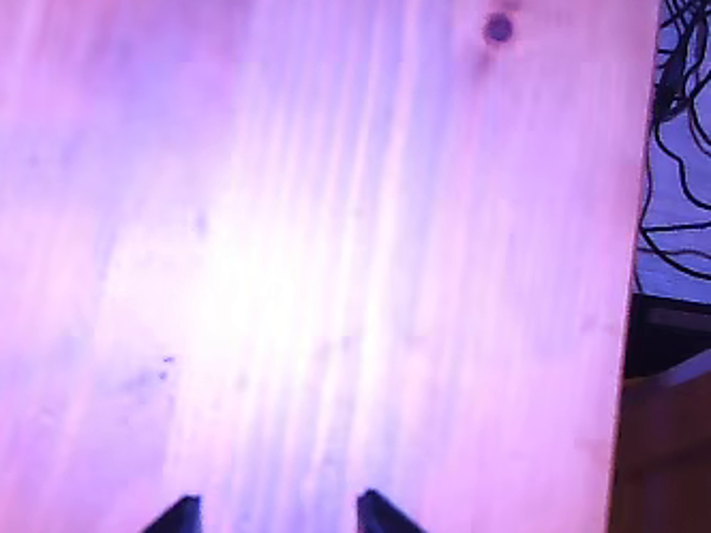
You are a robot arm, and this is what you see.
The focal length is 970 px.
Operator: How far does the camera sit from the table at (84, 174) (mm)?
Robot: Looks like 244 millimetres.
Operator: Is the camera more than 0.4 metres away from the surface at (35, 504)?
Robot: No
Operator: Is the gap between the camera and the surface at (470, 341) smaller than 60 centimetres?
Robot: Yes
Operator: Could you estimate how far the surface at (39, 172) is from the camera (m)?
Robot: Estimated at 0.24 metres.
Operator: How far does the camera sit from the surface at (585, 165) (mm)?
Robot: About 271 millimetres from the camera.
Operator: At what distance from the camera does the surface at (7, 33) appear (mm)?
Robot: About 246 millimetres.
